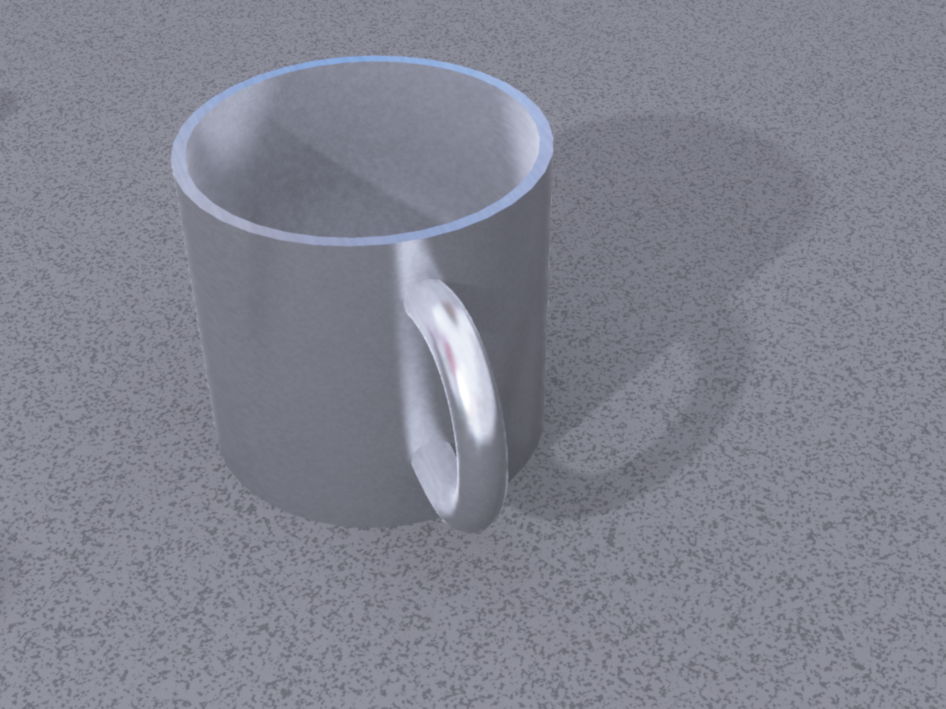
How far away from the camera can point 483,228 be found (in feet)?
0.918

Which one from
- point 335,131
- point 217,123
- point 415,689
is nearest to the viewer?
point 415,689

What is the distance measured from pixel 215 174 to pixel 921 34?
31.4cm

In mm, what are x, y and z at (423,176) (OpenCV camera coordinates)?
(-13, -46, 352)

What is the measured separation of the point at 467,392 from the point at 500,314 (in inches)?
1.59

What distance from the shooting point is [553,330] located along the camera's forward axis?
37.8 cm

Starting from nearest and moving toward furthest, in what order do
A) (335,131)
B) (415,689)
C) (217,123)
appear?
(415,689) < (217,123) < (335,131)

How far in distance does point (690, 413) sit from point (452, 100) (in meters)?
0.099

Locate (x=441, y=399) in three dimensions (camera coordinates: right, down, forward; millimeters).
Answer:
(-7, 10, 300)

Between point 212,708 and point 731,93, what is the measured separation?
0.985ft

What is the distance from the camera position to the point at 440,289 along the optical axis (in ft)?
0.902

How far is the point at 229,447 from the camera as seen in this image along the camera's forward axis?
1.079 ft

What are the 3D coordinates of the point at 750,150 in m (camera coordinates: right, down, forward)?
(0.092, -0.067, 0.455)

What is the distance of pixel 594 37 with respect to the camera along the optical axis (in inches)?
20.57

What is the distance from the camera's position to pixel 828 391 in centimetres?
35.7

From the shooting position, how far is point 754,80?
1.619 ft

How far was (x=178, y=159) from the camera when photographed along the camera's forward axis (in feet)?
0.979

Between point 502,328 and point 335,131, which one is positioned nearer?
point 502,328

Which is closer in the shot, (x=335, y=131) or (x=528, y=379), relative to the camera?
(x=528, y=379)

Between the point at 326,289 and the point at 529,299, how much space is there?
5.0 cm

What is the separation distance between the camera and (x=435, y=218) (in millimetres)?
359

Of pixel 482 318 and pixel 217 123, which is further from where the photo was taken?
pixel 217 123

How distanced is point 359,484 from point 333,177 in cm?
8.6
